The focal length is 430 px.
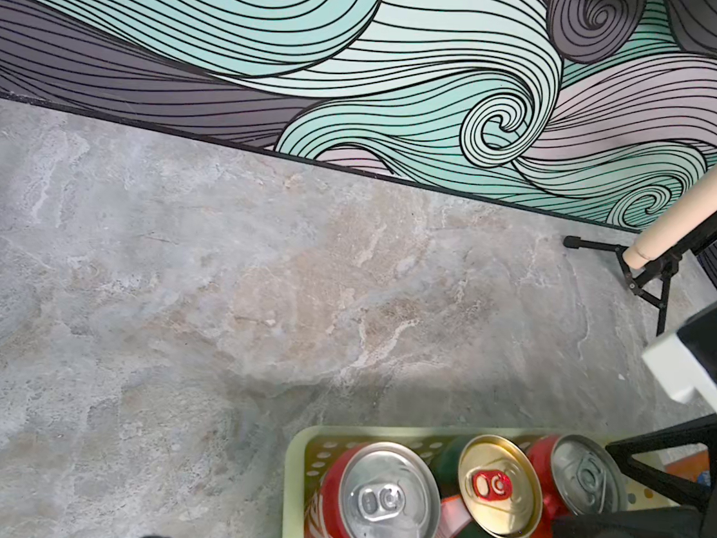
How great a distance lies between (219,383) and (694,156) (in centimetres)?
73.0

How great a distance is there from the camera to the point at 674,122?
596 mm

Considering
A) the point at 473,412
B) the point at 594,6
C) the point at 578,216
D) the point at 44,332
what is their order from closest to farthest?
the point at 44,332 → the point at 473,412 → the point at 594,6 → the point at 578,216

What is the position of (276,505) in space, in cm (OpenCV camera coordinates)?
(-5.8, 15.6, 29.6)

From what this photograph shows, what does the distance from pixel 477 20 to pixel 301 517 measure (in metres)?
0.479

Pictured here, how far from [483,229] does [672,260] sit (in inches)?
9.25

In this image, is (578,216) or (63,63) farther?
(578,216)

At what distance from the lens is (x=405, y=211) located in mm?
536

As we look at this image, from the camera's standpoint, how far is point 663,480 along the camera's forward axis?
26.3cm

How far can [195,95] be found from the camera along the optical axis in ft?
1.631

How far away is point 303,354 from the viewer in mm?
374

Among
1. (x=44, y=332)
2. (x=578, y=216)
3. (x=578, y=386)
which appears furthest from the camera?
(x=578, y=216)

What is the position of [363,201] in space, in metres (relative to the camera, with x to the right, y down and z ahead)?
(0.007, -0.072, 0.521)

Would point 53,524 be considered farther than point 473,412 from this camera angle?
No

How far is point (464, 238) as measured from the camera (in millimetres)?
541

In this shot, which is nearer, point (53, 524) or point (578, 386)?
point (53, 524)

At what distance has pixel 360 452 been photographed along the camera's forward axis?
0.216 meters

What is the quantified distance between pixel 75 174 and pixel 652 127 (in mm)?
697

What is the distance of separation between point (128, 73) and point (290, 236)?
0.225 m

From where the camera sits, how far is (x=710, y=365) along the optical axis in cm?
19.8

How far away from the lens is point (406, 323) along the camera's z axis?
1.414 ft

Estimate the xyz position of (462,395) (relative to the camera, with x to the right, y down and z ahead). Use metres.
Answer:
(0.100, 0.114, 0.400)

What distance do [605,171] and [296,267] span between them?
505 millimetres
